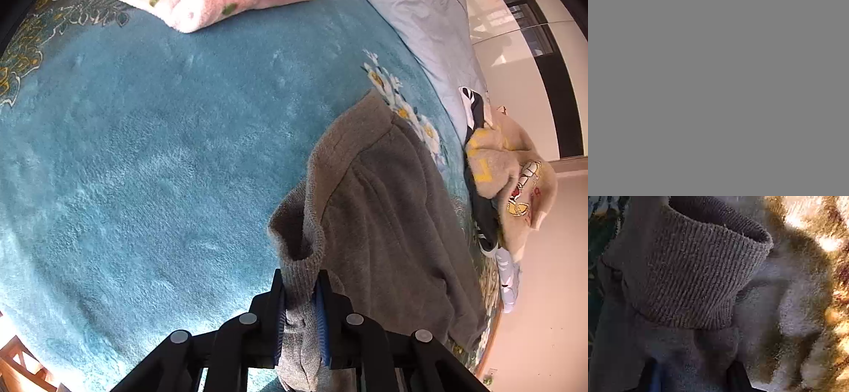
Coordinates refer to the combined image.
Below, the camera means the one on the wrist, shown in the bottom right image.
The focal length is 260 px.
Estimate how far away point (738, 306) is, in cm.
12.8
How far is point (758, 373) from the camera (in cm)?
12.2
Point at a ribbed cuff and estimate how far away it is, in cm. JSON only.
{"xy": [687, 262], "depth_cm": 11.0}
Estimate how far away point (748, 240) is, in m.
0.10
